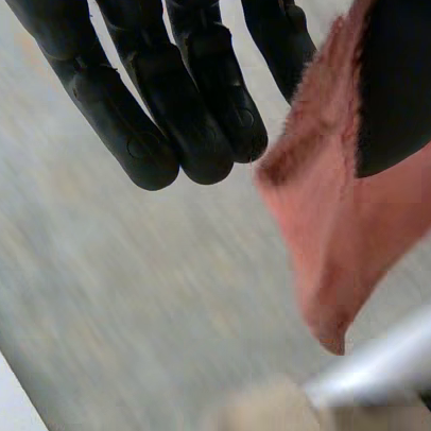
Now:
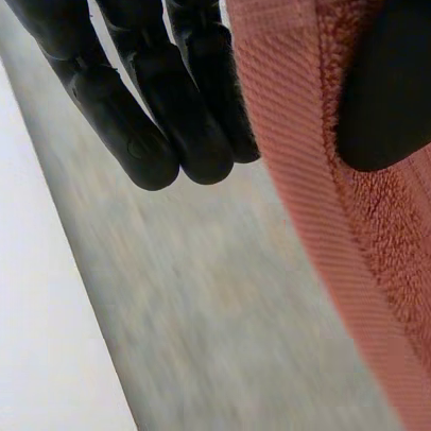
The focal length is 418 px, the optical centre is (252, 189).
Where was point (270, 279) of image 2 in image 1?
[104, 166]
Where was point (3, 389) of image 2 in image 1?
out of view
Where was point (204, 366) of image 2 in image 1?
[45, 254]
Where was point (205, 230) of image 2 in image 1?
[34, 123]
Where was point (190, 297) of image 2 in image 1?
[24, 190]
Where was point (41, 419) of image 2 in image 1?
out of view
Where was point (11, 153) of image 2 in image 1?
out of view
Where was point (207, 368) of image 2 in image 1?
[48, 255]
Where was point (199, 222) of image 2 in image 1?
[27, 115]
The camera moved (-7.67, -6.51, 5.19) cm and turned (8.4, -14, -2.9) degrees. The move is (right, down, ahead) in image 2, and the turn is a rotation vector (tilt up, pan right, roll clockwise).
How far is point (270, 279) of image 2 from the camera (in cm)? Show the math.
In image 1: (104, 166)
Lens distortion: small
With the camera's turn undone = (104, 166) rotated by (-8.4, 14, 2.9) degrees = (211, 223)
Parallax in x = 211 - 270 = -59 px
Pixels from centre = 211 - 252 = -41 px
Depth = (focal length · move right - pixels from centre · move ahead) / parallax = (418 · (-7.67) - (-41) · 5.19) / (-59) = (-3206.06 - (-212.79)) / (-59) = -2993.27 / (-59) = 50.7 cm
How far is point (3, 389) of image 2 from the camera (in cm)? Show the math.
In image 1: out of view, so can't triangulate
Estimated depth ≈ 45.3 cm
